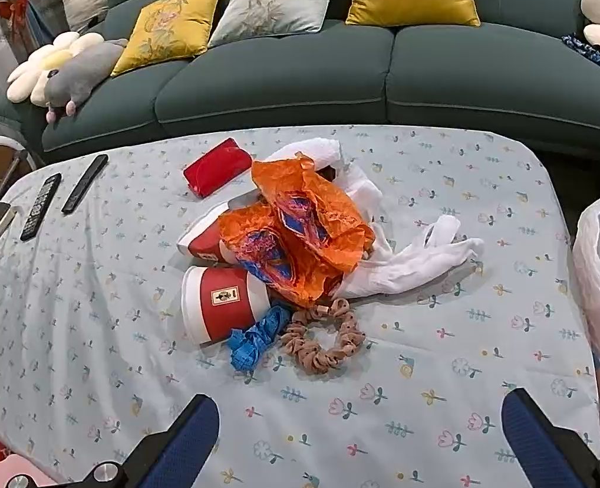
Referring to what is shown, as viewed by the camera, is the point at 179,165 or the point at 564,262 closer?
the point at 564,262

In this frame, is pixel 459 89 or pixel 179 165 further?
pixel 459 89

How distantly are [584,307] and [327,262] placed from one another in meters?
0.273

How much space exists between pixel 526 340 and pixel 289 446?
0.775 ft

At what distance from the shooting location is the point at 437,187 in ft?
1.407

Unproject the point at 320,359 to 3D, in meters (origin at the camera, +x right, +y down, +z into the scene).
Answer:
(0.016, 0.099, 0.301)

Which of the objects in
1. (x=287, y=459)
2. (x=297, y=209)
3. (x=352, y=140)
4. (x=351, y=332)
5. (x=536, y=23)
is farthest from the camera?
(x=536, y=23)

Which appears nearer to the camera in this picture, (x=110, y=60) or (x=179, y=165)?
(x=179, y=165)

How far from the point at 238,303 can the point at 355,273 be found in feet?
0.382

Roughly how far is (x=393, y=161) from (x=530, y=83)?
0.564 m

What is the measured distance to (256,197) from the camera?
41.0 centimetres

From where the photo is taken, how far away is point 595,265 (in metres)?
0.271

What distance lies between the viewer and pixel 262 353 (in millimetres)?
333

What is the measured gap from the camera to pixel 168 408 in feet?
1.029

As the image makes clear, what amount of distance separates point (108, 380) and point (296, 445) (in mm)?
229

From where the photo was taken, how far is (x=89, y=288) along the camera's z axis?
446 millimetres

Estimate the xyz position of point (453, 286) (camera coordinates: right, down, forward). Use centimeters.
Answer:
(15.2, 4.0, 33.6)

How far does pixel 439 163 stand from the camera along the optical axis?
46.0 centimetres

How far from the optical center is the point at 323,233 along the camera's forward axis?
368 mm

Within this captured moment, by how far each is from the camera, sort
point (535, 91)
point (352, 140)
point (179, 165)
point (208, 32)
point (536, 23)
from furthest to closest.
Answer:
point (208, 32)
point (536, 23)
point (535, 91)
point (179, 165)
point (352, 140)

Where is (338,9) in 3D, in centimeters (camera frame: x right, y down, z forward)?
(9.9, -85.2, 111.1)

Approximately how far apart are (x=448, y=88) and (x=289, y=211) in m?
0.644

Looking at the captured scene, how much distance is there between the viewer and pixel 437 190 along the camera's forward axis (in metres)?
0.426
